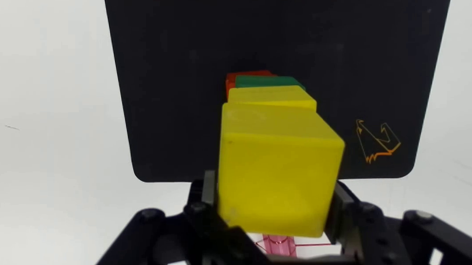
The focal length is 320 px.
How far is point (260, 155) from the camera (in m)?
0.14
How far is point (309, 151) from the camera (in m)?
0.14
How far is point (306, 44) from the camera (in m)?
0.37
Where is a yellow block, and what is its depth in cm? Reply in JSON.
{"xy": [281, 147], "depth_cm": 13.6}
